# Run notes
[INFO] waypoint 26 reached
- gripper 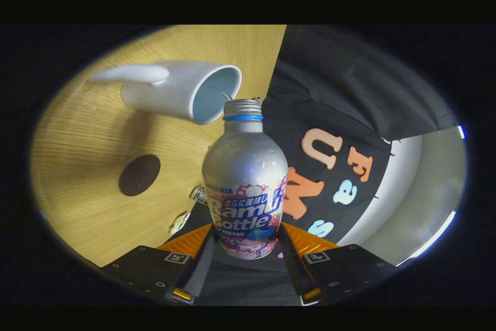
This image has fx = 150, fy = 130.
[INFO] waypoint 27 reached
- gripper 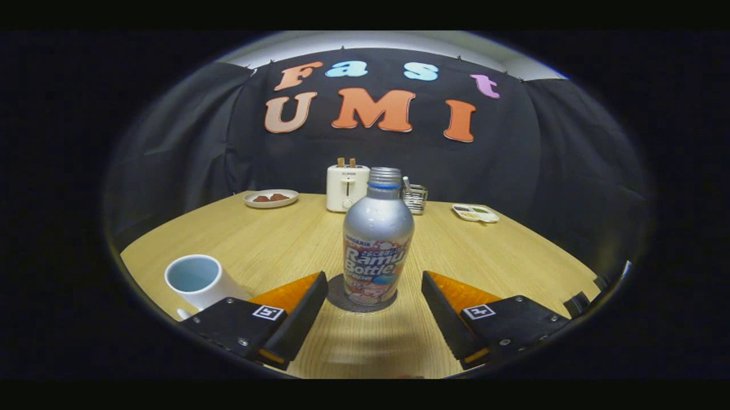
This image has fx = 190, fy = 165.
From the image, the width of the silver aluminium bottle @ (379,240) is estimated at 0.06 m.
